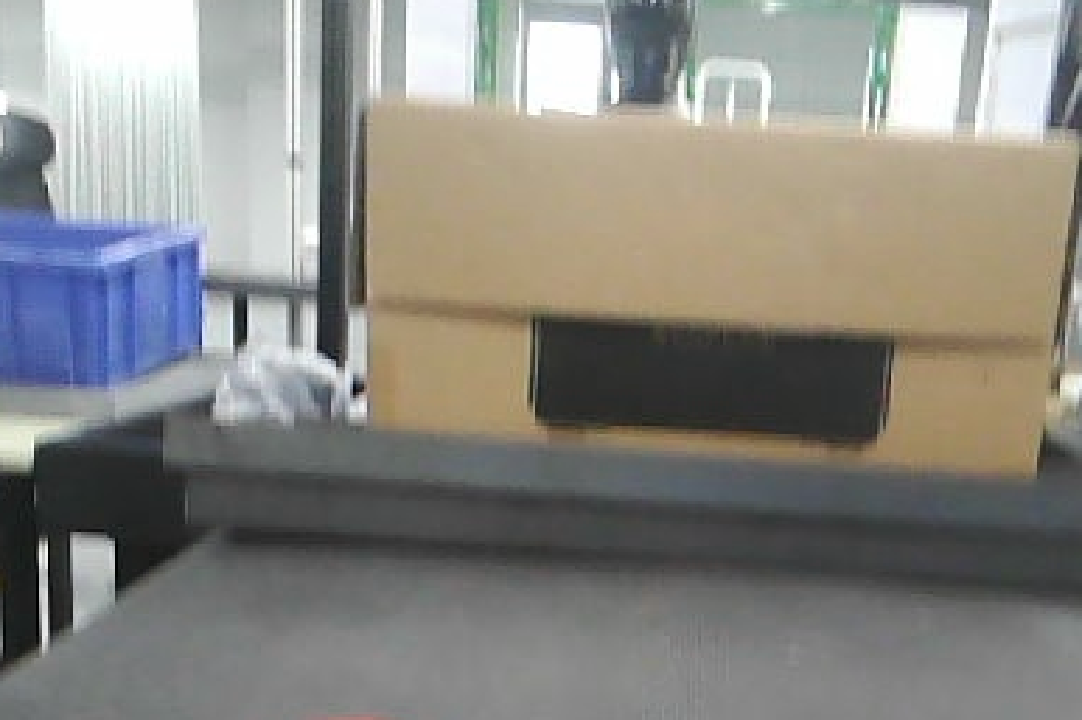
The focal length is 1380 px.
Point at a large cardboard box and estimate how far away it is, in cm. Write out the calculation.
Location: (887, 264)
Opposite edges: (704, 449), (723, 128)
Apparent size = sqrt((723 - 704)^2 + (449 - 128)^2) = 322 px
True size ≈ 21.4 cm
Depth = focal length * true size / apparent size = 1380 * 21.4 / 322 = 91.7 cm
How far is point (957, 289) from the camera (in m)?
0.919
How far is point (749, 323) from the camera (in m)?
0.927
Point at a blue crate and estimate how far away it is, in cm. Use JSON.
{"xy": [71, 303], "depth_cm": 154.4}
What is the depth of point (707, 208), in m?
0.907
